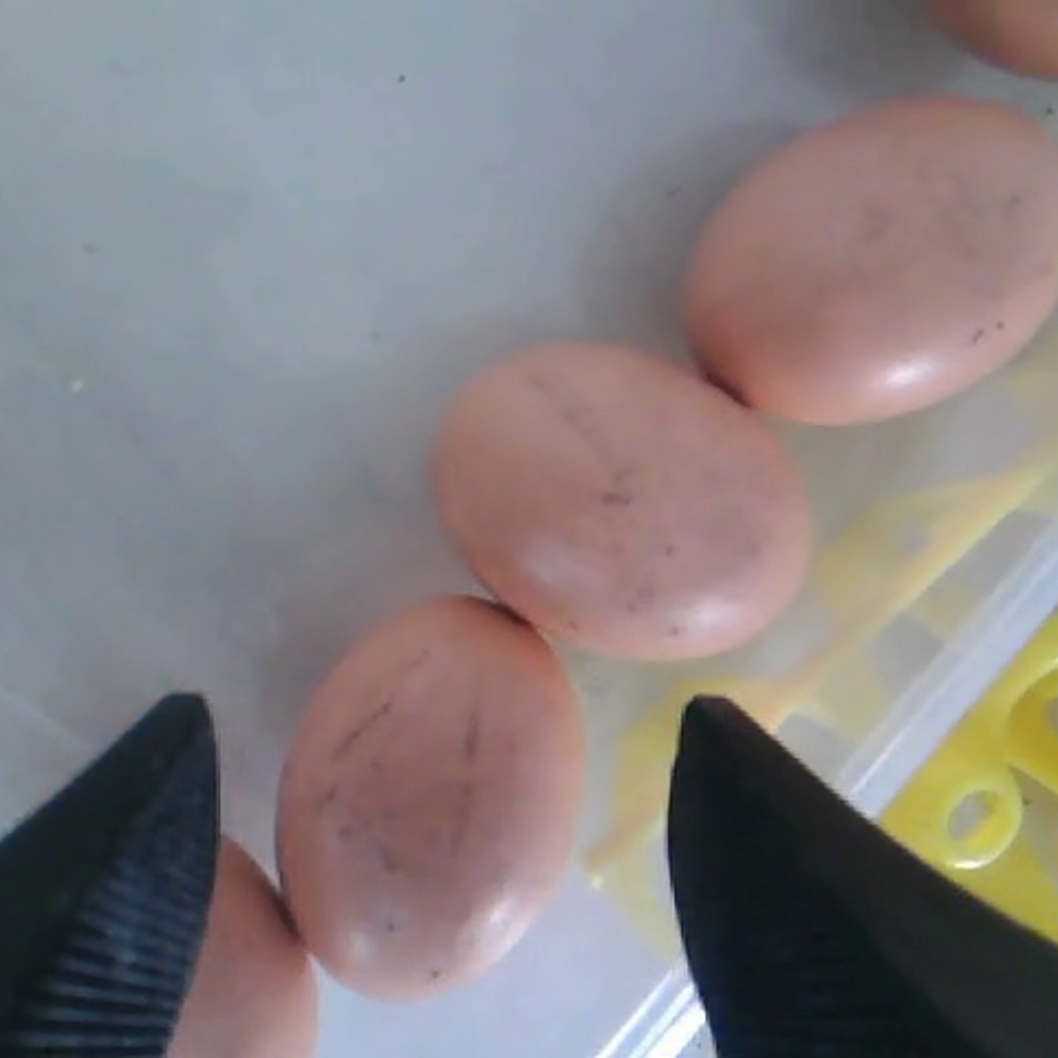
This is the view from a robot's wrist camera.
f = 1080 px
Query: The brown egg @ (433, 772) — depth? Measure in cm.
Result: 14.0cm.
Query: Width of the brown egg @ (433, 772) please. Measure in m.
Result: 0.040m.
